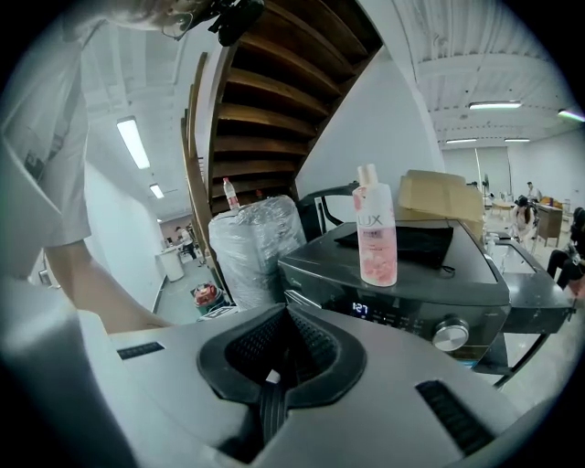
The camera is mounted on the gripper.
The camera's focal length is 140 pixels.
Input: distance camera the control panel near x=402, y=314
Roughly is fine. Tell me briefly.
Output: Estimated at 18 cm.
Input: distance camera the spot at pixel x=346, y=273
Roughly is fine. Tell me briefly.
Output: Estimated at 30 cm.
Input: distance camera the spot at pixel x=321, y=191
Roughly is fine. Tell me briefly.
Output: Estimated at 123 cm.
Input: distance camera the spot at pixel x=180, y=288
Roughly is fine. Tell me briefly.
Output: Estimated at 232 cm.
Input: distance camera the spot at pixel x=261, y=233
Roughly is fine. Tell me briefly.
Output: Estimated at 76 cm.
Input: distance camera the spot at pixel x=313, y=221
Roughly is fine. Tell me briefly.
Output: Estimated at 133 cm.
